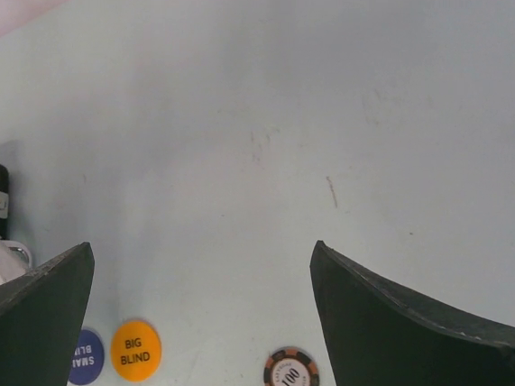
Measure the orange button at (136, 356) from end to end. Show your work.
True span ≈ 4.9 cm
Edge pixels: (136, 320), (136, 381)
Span in the image = 381 - 320 = 61 px
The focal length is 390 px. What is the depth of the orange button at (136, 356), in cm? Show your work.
Depth = focal length * true span / span in the image = 390 * 4.9 / 61 = 31.3 cm
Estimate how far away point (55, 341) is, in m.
0.112
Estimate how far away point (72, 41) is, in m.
0.444
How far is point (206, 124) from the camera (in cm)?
35.2
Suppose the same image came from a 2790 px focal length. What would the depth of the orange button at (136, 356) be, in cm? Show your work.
Depth = focal length * true span / span in the image = 2790 * 4.9 / 61 = 224.1 cm
